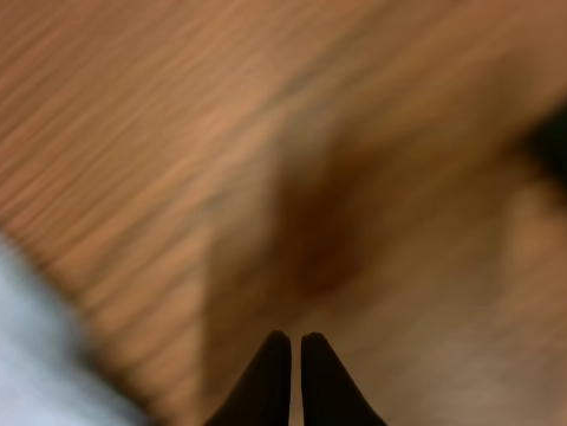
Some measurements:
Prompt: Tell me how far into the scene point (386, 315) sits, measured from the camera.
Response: I'd say 11.3cm.

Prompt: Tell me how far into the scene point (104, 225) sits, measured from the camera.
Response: I'd say 11.9cm.

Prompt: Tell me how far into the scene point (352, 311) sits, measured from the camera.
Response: I'd say 11.4cm.

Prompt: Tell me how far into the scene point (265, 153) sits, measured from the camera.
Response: I'd say 11.1cm.

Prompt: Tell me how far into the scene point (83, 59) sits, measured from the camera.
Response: I'd say 11.3cm.

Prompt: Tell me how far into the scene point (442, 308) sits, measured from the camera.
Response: I'd say 11.1cm.

